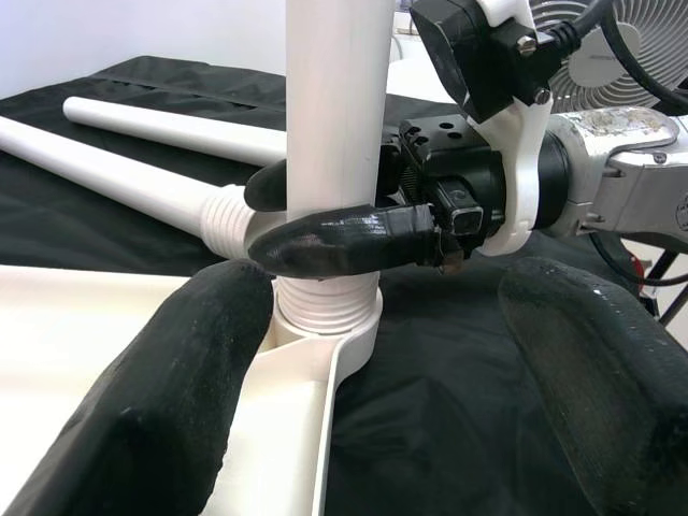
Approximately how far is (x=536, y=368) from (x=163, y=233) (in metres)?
0.28

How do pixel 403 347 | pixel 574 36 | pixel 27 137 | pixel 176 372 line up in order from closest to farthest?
pixel 176 372
pixel 574 36
pixel 403 347
pixel 27 137

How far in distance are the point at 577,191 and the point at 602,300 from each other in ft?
0.43

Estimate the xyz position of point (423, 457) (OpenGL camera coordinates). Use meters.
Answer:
(0.032, -0.086, -0.186)

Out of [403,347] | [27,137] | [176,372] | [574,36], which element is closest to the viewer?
[176,372]

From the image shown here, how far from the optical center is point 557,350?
3.10 inches

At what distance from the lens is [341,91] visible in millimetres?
137

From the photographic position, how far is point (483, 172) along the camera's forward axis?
165mm

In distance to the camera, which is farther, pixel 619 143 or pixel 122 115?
pixel 122 115

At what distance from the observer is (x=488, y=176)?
16.6 centimetres

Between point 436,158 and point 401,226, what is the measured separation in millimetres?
31

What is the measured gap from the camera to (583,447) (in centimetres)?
7.2

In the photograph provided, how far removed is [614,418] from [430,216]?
0.10 metres

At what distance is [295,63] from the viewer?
0.14m

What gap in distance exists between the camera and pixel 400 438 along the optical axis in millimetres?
193

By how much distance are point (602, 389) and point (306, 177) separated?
11.3cm

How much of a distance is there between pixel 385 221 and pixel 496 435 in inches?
4.44

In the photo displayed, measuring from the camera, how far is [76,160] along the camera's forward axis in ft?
1.09

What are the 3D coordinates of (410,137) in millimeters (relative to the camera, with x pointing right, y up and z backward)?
(25, 50, -180)

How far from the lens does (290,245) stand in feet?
0.48

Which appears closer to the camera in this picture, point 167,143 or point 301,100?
point 301,100

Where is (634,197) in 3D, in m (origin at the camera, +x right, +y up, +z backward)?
(0.123, 0.026, -0.186)

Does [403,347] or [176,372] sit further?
[403,347]
